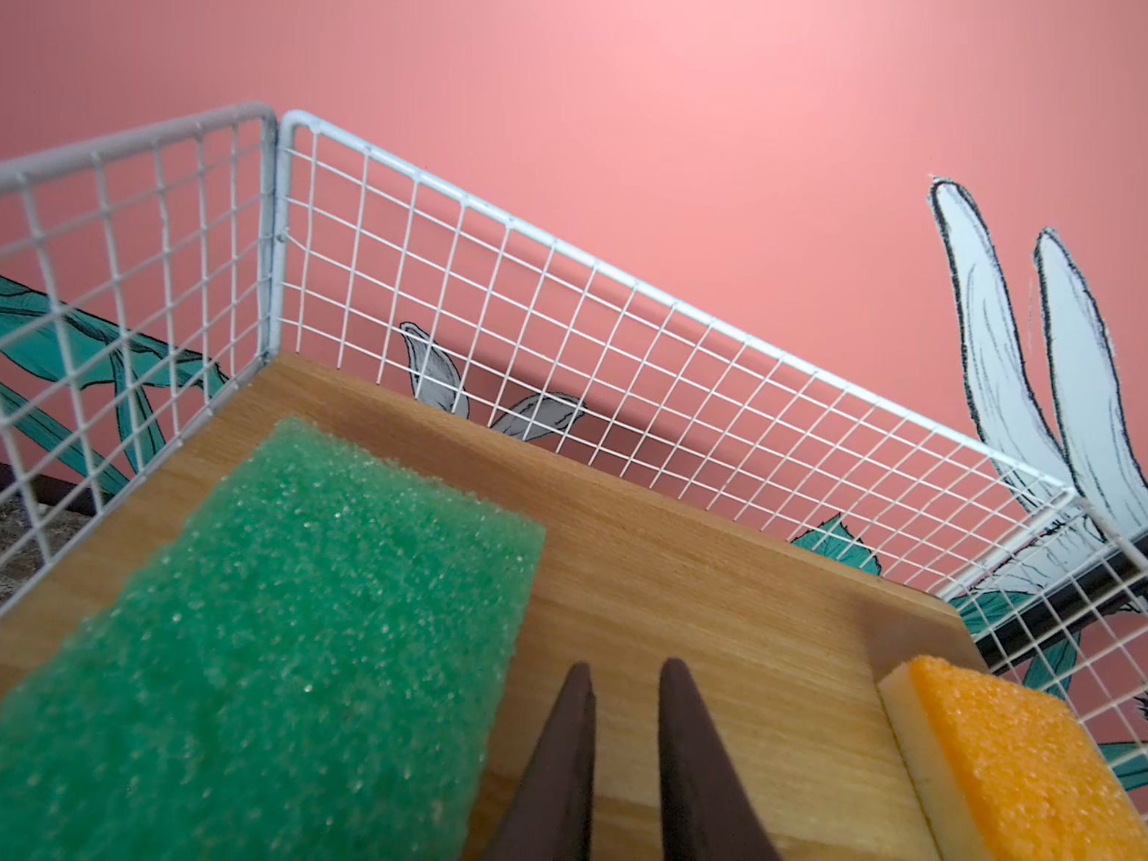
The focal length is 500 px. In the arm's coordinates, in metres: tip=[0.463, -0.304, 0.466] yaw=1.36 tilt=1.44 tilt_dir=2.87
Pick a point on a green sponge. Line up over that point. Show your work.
Green sponge: at (272, 625)
Spot straight below the gripper: (592, 718)
Offset right in the image ~ -0.061 m
Offset up in the image ~ 0.003 m
Image right, in the arm's axes = (cos(yaw), sin(yaw)) = (cos(1.36), sin(1.36)) = (0.209, 0.978)
Image up, in the arm's axes = (-sin(yaw), cos(yaw)) = (-0.978, 0.209)
Move = offset right * image right + offset up * image up = -0.061 * (0.209, 0.978) + 0.003 * (-0.978, 0.209) = (-0.016, -0.059) m
Target = tip + move = (0.463, -0.304) + (-0.016, -0.059) = (0.447, -0.363) m
Distance to move = sqrt((-0.016)**2 + (-0.059)**2) = 0.061 m
Lined up before moving (within 0.02 m)? 0.061 >= 0.02, so no
